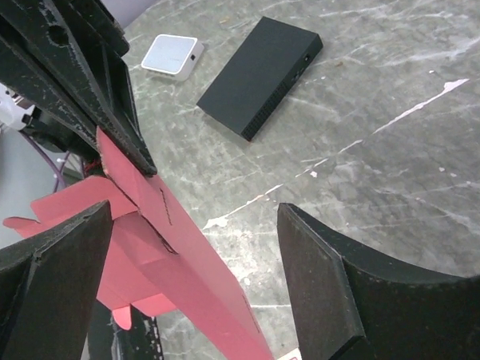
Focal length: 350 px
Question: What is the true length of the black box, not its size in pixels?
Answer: about 0.158m

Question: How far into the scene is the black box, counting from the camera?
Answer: about 0.455m

